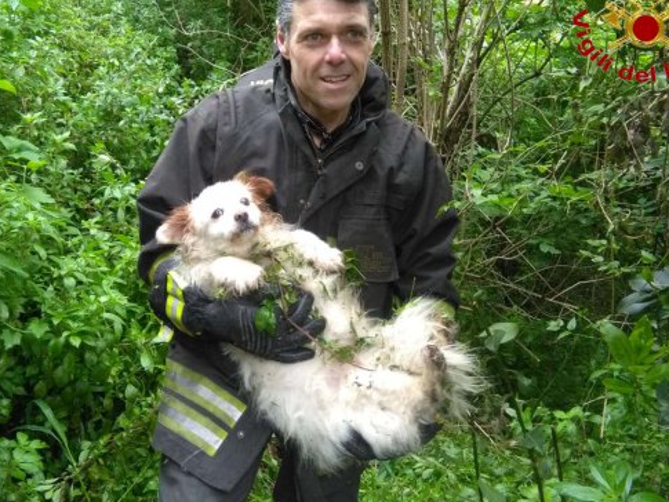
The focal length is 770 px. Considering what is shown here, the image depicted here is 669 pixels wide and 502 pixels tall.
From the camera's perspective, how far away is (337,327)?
2751 mm

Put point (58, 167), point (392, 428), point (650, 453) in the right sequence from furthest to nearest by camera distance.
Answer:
point (58, 167)
point (650, 453)
point (392, 428)

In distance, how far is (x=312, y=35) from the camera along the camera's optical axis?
2798 mm

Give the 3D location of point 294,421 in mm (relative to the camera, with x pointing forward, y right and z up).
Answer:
(2675, -139, -589)

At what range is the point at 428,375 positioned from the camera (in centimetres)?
268

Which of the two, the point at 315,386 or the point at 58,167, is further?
the point at 58,167

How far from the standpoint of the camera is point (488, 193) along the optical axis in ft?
14.5

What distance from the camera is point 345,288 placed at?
9.26ft

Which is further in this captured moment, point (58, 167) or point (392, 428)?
point (58, 167)

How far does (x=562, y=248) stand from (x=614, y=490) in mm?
3110

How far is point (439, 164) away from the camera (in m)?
3.13

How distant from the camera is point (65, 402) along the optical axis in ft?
12.6

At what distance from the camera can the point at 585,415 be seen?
3753 mm

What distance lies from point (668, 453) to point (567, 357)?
5.62 feet

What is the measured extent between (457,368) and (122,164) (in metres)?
3.74

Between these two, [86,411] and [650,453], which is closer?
[650,453]

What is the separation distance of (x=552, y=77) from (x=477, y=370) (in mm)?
2898

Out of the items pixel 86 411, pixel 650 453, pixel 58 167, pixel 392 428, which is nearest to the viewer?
pixel 392 428

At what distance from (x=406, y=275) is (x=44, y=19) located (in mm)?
5035

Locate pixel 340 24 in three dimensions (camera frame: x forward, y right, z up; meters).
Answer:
(2.78, 0.02, 0.83)

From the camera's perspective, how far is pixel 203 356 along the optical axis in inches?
110

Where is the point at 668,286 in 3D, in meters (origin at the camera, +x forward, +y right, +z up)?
(2.28, 0.97, -0.10)

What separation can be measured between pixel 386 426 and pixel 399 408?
8 cm
